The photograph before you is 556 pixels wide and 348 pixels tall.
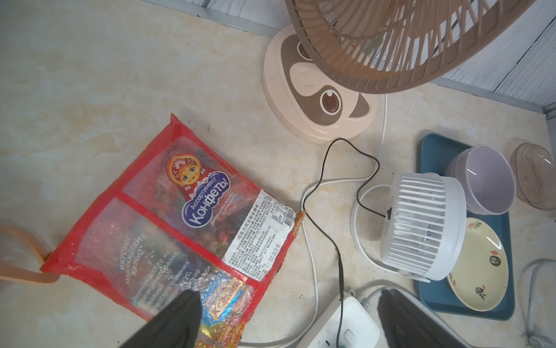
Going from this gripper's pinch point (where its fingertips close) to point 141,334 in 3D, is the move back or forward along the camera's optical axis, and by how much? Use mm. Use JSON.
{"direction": "back", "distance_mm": 32}

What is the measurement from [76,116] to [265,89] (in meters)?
0.257

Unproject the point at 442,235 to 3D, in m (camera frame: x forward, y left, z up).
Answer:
(0.218, -0.181, -0.058)

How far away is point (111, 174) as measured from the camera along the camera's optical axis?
0.830ft

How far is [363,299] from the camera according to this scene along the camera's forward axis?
30.4cm

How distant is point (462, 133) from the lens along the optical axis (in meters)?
0.424

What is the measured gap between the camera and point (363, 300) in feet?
0.983

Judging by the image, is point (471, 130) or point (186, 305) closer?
point (186, 305)

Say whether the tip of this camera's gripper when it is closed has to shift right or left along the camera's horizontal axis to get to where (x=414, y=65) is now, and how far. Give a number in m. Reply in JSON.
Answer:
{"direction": "right", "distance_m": 0.121}

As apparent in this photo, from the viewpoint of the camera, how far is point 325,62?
8.74 inches

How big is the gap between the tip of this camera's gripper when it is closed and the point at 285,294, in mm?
210

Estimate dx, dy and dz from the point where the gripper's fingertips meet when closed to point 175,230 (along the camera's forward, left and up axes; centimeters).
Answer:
(11.3, 11.3, 0.0)

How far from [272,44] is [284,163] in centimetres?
18.1

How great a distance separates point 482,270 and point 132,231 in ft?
1.879

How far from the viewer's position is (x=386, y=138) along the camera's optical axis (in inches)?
14.52

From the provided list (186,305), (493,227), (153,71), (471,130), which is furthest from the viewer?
(471,130)

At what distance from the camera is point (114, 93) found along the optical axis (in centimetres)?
26.9

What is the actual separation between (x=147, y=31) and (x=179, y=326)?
383 mm

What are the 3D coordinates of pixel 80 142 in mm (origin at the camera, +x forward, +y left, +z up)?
(250, 259, 44)

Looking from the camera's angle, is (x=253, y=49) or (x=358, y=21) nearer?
(x=358, y=21)

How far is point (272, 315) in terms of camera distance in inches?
10.61

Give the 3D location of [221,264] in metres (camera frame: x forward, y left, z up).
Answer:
(0.215, 0.067, -0.088)

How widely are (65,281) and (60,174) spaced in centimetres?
12.0

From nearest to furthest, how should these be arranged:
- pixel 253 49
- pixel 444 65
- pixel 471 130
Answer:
1. pixel 444 65
2. pixel 253 49
3. pixel 471 130

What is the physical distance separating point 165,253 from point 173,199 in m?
0.053

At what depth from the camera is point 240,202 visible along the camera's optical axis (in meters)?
0.232
